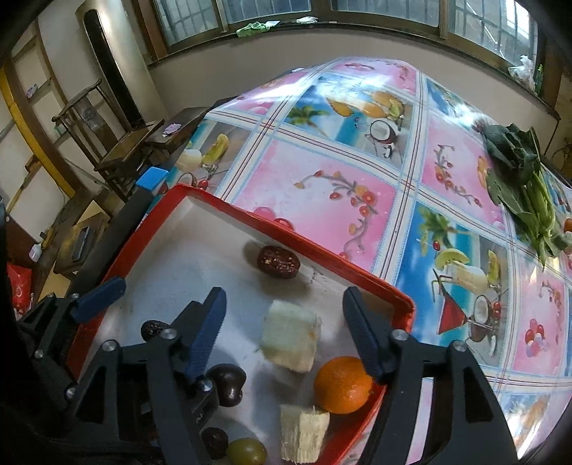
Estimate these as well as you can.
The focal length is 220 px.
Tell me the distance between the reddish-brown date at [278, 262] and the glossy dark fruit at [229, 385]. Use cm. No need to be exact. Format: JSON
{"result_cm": 8}
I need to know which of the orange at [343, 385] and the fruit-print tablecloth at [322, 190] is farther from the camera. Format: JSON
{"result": "fruit-print tablecloth"}
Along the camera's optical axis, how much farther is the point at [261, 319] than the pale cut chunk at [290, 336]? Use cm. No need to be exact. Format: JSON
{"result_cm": 3}
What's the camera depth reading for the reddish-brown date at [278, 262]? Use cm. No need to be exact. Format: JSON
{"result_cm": 13}
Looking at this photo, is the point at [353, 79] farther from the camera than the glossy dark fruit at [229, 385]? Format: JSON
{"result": true}
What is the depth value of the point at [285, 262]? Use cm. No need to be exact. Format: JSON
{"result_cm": 13}
